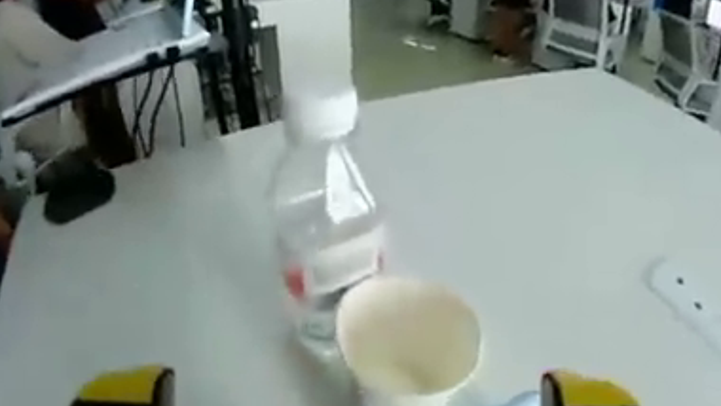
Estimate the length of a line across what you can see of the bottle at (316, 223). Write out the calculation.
Physical span ≈ 5.1 cm
Edges: (275, 230), (378, 214)
Span in pixels = √((378 - 275)² + (230 - 214)²) = 104 px
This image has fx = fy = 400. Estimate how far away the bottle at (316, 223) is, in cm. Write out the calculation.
Depth = focal length × physical span / span in pixels = 400 × 5.1 / 104 = 19.6 cm
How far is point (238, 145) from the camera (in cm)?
49.5
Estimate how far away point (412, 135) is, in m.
0.504
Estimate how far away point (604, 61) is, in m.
2.173
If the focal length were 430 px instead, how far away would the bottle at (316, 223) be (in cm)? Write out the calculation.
Depth = focal length × physical span / span in pixels = 430 × 5.1 / 104 = 21.1 cm
